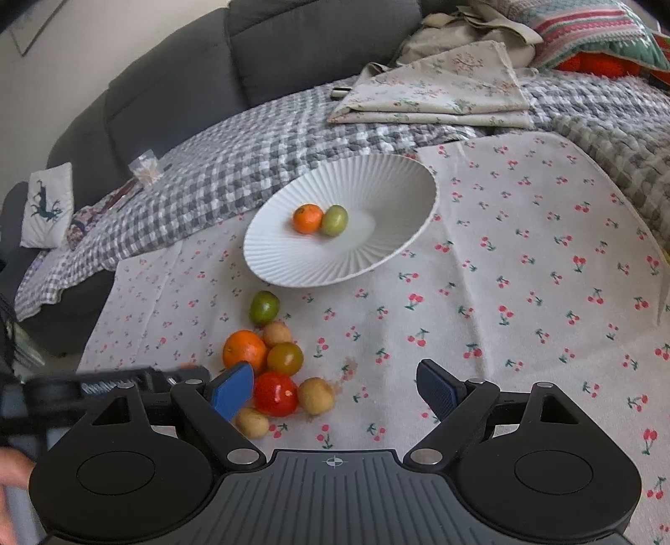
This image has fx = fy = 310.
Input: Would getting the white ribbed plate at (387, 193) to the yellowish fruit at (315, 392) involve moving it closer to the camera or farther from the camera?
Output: Closer
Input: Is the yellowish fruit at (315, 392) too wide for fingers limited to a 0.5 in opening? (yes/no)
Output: Yes
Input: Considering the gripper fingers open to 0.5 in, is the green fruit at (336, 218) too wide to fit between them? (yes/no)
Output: Yes
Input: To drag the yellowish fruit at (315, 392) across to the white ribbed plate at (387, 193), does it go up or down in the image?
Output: Up
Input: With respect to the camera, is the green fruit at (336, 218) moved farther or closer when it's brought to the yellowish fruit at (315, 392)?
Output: Closer
